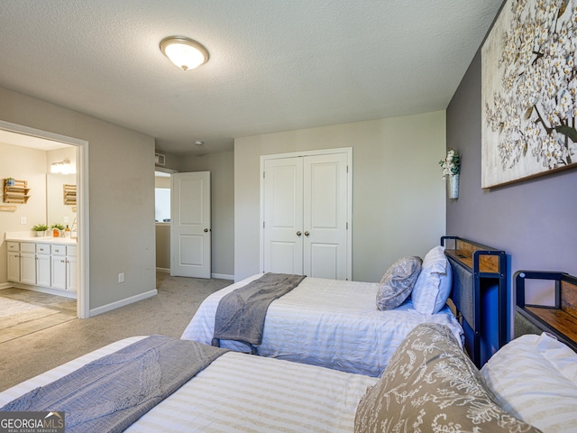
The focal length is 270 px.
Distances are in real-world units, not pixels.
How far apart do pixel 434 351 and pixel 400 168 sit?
3.00 m

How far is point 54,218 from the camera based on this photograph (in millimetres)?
5039

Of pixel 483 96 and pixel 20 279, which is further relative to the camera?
pixel 20 279

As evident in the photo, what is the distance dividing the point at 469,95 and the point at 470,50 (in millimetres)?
346

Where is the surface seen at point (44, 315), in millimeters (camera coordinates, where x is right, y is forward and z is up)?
(-3120, 3393, -1263)

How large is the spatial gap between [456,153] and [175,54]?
253cm

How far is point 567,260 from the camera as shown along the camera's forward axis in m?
0.99

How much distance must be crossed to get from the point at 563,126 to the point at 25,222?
694 cm

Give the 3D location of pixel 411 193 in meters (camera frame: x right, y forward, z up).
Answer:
(1.56, 3.36, 0.29)

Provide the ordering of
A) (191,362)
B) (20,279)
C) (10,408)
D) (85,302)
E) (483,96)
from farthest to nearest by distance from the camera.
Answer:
1. (20,279)
2. (85,302)
3. (483,96)
4. (191,362)
5. (10,408)

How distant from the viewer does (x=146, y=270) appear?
4164 millimetres

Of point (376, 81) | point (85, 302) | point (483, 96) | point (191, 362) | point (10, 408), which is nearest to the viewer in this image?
point (10, 408)

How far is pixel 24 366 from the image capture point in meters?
2.23

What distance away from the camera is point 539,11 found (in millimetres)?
1100

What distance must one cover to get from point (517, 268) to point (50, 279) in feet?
18.8

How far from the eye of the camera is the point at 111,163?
11.9 feet

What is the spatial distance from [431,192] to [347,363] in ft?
7.87

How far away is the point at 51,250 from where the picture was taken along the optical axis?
4.18 meters

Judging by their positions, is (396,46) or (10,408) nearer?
(10,408)

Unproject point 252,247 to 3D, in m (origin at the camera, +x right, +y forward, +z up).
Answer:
(-0.57, 4.26, -0.50)

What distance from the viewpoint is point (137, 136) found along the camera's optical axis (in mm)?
4012

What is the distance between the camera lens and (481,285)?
1.61m

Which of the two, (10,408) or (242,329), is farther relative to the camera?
(242,329)
